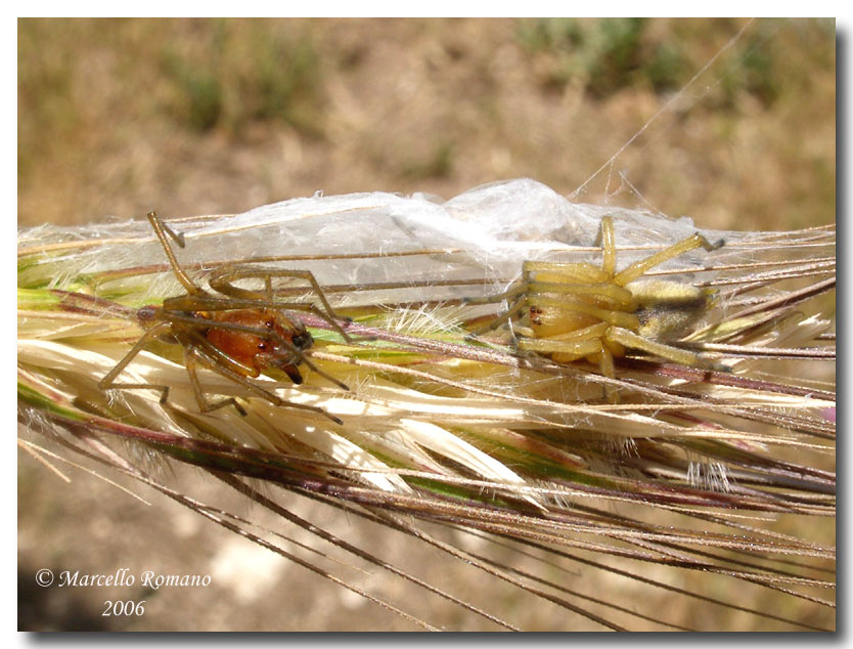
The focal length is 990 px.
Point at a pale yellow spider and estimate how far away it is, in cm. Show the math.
Position in the image: (604, 308)
Opposite edges: (469, 302), (711, 298)
Size in the image = √((711 − 469)² + (302 − 298)²) = 242 px
Real size ≈ 1.3 cm
Distance from the camera = focal length × real size / size in the image = 990 × 1.3 / 242 = 5.3 cm
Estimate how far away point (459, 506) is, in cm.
4.9
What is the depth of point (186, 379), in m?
0.05
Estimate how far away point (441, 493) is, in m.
0.05
